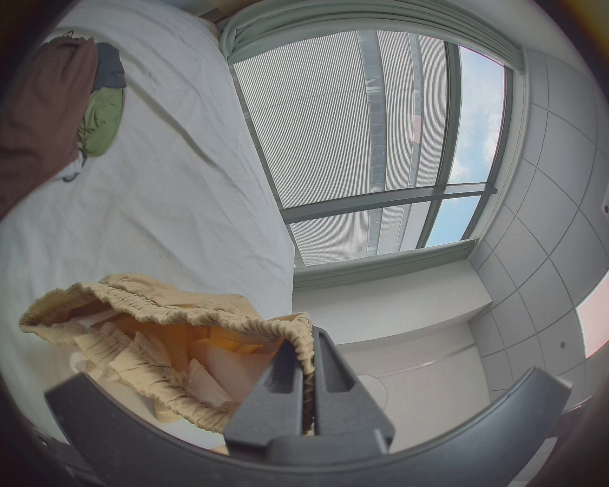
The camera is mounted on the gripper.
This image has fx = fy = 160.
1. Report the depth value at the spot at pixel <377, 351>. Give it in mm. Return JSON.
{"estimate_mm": 2036}
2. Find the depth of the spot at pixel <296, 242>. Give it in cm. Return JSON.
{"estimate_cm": 176.0}
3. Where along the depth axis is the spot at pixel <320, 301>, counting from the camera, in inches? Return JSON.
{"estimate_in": 82.4}
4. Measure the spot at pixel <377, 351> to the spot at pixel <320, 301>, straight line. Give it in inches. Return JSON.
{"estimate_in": 47.4}
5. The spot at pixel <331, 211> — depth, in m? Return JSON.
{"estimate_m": 1.471}
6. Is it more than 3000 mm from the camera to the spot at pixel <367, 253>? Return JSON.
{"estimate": false}
